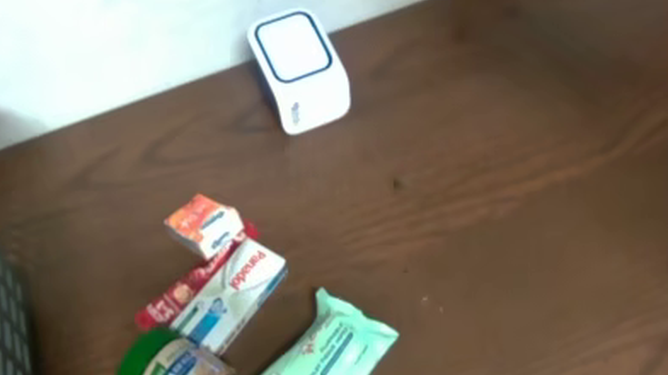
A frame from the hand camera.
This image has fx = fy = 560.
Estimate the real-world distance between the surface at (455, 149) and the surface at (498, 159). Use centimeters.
4.8 cm.
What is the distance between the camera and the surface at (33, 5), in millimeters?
573 mm.
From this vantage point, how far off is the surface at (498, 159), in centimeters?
64.4 cm.
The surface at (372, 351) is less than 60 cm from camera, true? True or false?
True.
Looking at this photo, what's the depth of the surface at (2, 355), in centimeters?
39.7 cm.
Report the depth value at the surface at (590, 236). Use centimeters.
58.2 cm.
